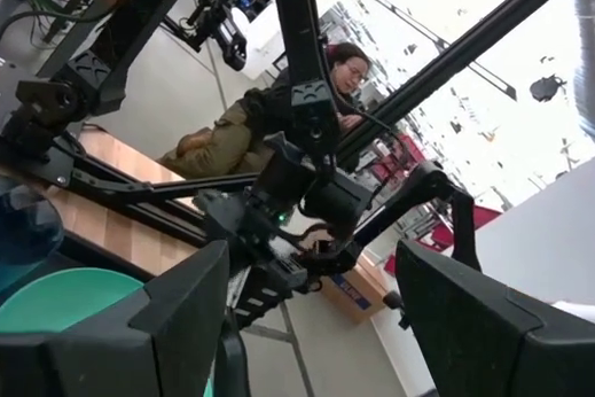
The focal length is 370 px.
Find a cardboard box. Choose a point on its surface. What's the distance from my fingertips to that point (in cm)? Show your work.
Where the fingertips would meet: pixel (317, 258), depth ≈ 11.0 cm
Cardboard box: pixel (355, 289), depth ≈ 309.3 cm
Forward = object depth - fingertip depth = 309.3 - 11.0 = 298.3 cm
Right of the fingertips ≈ 59.3 cm
Down from the fingertips ≈ 78.1 cm
Straight-line distance = √(forward² + right² + down²) = √(298.3² + 59.3² + 78.1²) = 314.0 cm
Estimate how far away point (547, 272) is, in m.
2.856
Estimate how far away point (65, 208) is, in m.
0.497
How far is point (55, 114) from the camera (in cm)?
44.6
